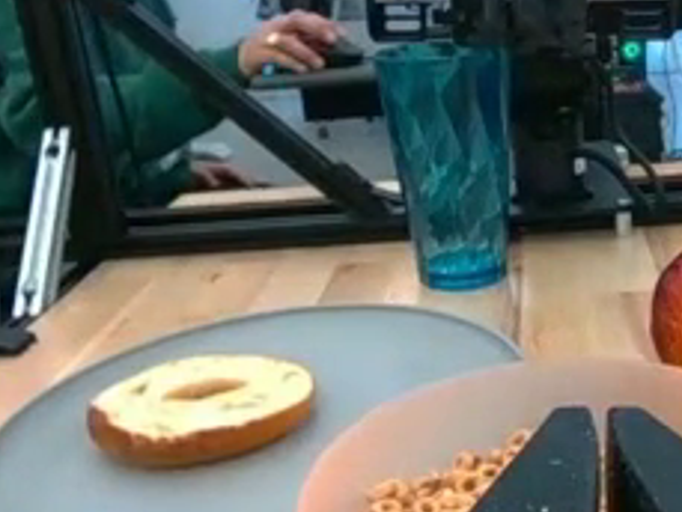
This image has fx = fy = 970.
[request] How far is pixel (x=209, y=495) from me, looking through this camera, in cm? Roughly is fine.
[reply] 44cm.
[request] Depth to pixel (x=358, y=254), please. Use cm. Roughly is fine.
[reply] Somewhere near 75cm.
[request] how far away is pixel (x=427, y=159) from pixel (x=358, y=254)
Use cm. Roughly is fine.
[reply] About 14cm apart.
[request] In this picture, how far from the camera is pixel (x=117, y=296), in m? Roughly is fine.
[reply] Looks like 0.73m.
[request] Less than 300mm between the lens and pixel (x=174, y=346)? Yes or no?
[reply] No
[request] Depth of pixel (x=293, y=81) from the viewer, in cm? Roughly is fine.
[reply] Estimated at 120cm.
